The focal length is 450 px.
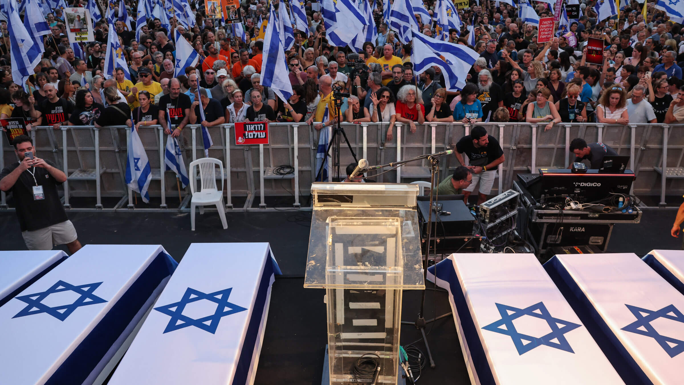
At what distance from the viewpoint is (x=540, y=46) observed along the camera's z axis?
1317cm

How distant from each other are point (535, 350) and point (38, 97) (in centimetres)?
1023

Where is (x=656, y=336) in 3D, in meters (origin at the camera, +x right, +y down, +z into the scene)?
(2.62, 1.20, 3.75)

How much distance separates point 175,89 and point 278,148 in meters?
2.11

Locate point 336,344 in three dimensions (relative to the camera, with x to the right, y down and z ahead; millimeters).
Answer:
(-43, 1252, 3697)

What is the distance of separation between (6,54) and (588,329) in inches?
563

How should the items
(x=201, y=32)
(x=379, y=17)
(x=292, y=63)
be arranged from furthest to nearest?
1. (x=379, y=17)
2. (x=201, y=32)
3. (x=292, y=63)

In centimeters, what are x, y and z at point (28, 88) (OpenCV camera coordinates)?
(-662, -219, 948)

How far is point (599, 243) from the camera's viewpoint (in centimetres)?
637

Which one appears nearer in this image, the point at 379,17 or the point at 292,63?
the point at 292,63

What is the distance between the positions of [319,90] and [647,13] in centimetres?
1577

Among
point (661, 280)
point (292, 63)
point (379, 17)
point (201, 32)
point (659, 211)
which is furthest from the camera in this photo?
point (379, 17)

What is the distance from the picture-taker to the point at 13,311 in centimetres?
409

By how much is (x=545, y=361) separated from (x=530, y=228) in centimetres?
342

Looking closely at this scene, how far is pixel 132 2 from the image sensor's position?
21062 mm

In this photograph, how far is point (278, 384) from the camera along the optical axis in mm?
4293

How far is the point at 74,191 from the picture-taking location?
8.77m

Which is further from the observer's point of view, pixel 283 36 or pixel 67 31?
pixel 67 31

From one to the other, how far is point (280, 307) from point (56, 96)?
20.9 ft

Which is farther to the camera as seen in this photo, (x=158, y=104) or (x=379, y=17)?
(x=379, y=17)

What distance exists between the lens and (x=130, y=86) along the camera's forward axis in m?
9.70

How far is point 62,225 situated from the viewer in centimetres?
587

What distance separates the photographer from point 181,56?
27.0 feet
